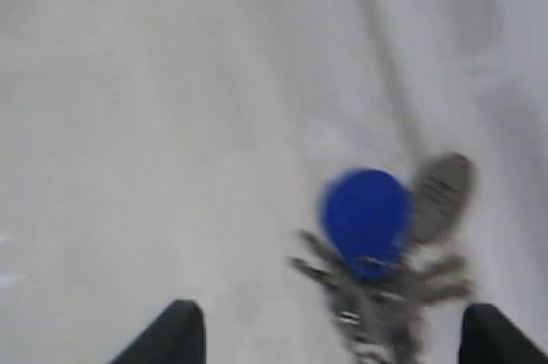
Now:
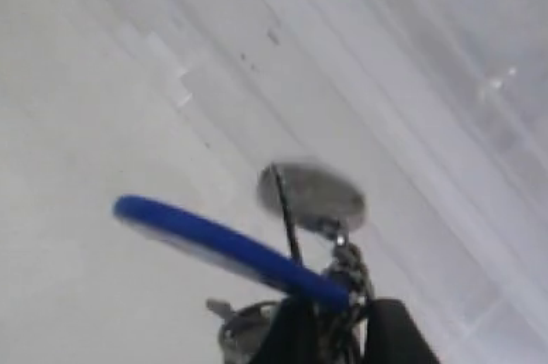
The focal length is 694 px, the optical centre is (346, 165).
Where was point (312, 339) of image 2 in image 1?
on the gripper
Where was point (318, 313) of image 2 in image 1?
on the gripper
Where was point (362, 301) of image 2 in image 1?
on the gripper
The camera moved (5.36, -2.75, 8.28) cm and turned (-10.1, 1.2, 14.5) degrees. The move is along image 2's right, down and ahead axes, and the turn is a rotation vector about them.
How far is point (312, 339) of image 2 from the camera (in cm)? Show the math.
Same point in image 1: it moves with the camera, so can't triangulate
Depth by eye ≈ 10.2 cm
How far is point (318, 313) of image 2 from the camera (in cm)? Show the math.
Same point in image 1: it moves with the camera, so can't triangulate
Depth by eye ≈ 11.1 cm
